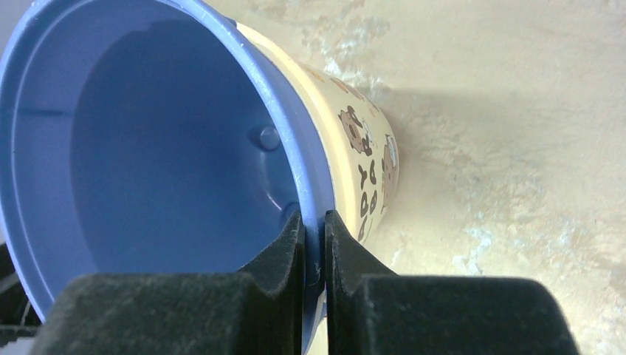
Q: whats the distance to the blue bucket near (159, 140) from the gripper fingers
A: around 17.8 centimetres
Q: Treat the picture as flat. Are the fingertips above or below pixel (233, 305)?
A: above
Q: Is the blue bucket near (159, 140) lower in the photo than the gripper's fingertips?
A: no
